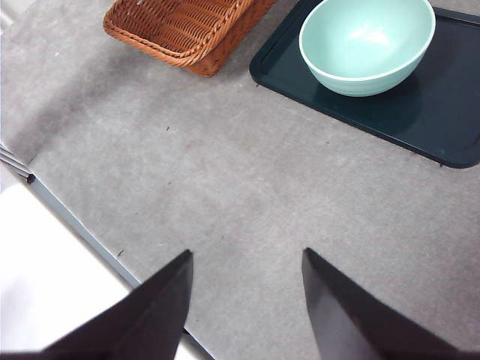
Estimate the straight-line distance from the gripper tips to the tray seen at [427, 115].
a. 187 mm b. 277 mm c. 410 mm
b.
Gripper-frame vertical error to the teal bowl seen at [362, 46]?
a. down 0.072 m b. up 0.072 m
b.
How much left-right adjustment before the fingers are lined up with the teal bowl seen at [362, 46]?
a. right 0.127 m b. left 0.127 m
a.
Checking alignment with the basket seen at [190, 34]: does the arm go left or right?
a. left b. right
a.
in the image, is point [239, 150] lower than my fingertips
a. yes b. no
b.
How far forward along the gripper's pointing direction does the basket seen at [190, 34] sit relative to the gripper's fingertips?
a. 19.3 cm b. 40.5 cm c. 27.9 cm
b.
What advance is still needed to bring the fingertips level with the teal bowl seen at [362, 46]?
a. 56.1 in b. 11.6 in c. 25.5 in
b.
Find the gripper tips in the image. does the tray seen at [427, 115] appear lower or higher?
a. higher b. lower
a.
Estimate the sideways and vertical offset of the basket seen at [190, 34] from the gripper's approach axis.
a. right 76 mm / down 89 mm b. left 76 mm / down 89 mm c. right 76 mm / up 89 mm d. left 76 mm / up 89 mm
d.
